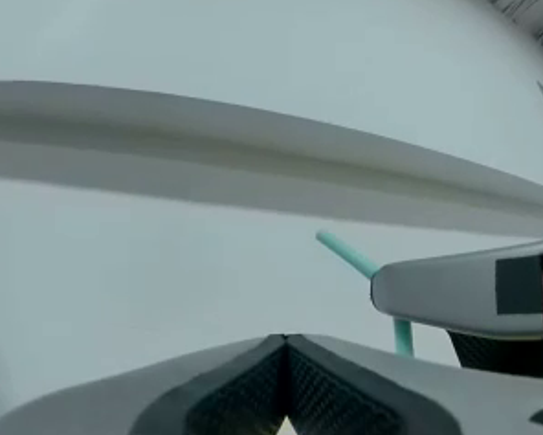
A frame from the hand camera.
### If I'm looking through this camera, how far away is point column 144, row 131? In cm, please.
60.4 cm

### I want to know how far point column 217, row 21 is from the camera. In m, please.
0.574 m

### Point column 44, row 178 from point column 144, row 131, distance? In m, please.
0.255 m

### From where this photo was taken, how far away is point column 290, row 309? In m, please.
0.592 m

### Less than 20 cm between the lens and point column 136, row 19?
no

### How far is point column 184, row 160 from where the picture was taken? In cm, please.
62.3 cm

